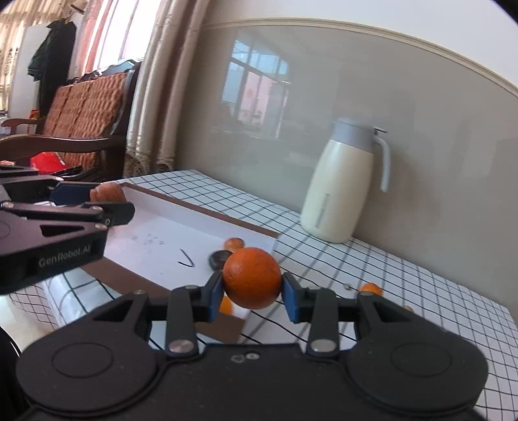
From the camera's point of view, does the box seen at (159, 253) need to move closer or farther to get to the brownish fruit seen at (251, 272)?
closer
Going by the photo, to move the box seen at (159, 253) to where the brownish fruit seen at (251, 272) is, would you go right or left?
right
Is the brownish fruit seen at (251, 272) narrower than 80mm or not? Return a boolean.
true
